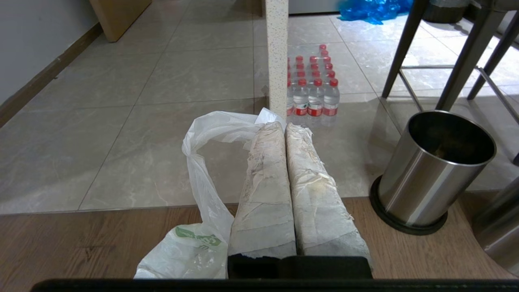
In the real world, the longest dimension of the steel bin at (430, 170) is about 13 inches.
Measured across, the steel bin at (430, 170) comes to 8 inches.
Along the camera's viewing axis, the steel bin at (430, 170) is 25 inches out.
